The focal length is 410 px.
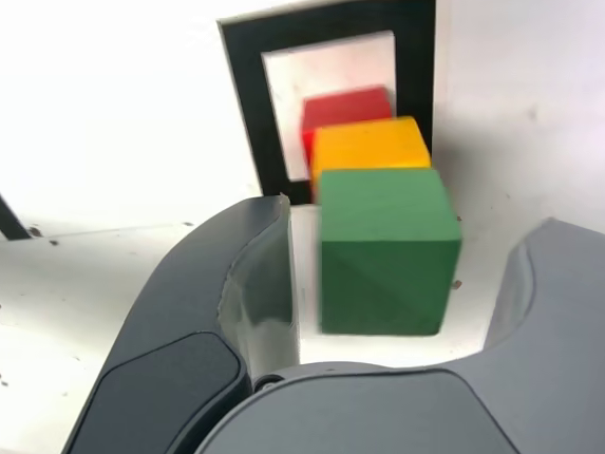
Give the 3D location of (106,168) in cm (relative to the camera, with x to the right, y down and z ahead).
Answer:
(-11.7, -3.5, 24.0)

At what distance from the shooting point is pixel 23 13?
7.54 inches

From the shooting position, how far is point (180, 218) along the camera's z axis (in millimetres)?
260

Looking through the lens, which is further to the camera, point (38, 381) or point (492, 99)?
point (38, 381)

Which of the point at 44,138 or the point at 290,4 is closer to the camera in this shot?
the point at 290,4

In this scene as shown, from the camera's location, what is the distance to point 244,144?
0.746 ft

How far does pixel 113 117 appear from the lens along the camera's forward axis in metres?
0.221

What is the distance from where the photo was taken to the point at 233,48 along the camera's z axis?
19.7 cm

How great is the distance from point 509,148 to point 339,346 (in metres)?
0.192

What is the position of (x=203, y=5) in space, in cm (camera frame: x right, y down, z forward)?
(-4.5, -10.0, 18.7)

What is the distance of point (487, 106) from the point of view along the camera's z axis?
209mm

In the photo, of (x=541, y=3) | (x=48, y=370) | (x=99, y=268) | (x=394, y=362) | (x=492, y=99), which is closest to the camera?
(x=541, y=3)

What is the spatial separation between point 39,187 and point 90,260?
6.2 centimetres

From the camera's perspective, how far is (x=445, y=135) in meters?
0.219

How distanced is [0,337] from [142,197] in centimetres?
22.8

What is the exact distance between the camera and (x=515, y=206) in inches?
9.54

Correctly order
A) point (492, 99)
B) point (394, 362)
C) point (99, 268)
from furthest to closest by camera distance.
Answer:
point (394, 362), point (99, 268), point (492, 99)

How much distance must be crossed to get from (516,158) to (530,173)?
0.044 feet

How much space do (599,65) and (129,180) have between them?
0.250m

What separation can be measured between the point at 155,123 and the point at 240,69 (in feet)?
0.186

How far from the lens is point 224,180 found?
242 mm

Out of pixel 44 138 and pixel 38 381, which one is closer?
pixel 44 138

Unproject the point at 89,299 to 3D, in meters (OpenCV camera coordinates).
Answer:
(-0.167, 0.057, 0.313)
